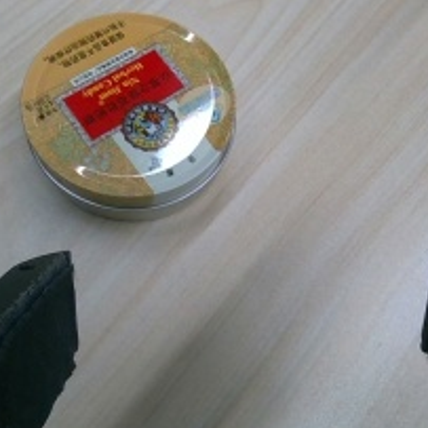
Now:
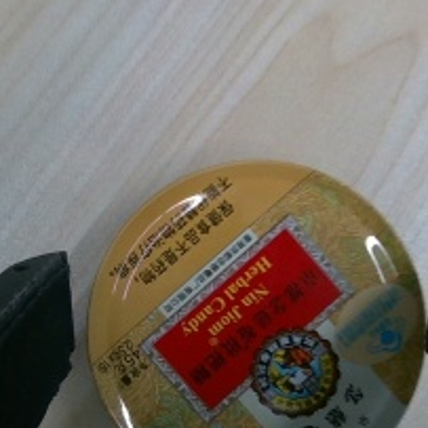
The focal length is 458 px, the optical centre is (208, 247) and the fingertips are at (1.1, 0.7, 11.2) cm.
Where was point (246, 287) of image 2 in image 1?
[126, 76]
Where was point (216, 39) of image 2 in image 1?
out of view
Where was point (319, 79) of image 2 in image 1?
[199, 12]
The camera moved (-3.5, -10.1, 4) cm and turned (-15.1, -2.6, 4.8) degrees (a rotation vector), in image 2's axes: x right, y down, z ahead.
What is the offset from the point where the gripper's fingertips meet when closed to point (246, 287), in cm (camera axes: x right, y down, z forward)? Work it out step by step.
In image 1: (126, 76)
Lens distortion: small
With the camera's turn undone = (126, 76) rotated by (15.1, 2.6, -4.8) degrees = (115, -70)
Disparity in y = -70 - 287 = -357 px
Pixels from centre = -70 - 247 = -317 px
Depth = (focal length * move down - pixels from centre * move ahead) / disparity = (458 * (-10.1) - (-317) * 4) / (-357) = (-4625.8 - (-1268)) / (-357) = -3357.8 / (-357) = 9.4 cm
Right of the camera = (x - centre x) * depth / focal length = (246 - 208) * 9.4 / 458 = 0.8 cm
Down from the camera = (y - centre y) * depth / focal length = (287 - 247) * 9.4 / 458 = 0.8 cm
From the fingertips = (right, down, depth) - fingertips = (0.8, 0.8, 9.4) - (1.1, 0.7, 11.2) = (-0.3, 0.1, -1.8) cm
Is that point where the fingertips would close? yes
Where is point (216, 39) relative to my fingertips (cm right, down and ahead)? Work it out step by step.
In image 1: out of view, so can't triangulate
Estimated depth: about 11.8 cm
Right of the camera = (x - centre x) * depth / focal length = (216 - 208) * 11.8 / 458 = 0.2 cm
Down from the camera = (y - centre y) * depth / focal length = (39 - 247) * 11.8 / 458 = -5.4 cm
From the fingertips = (right, down, depth) - fingertips = (0.2, -5.4, 11.8) - (1.1, 0.7, 11.2) = (-0.9, -6.1, 0.6) cm
Is that point where the fingertips would close? no
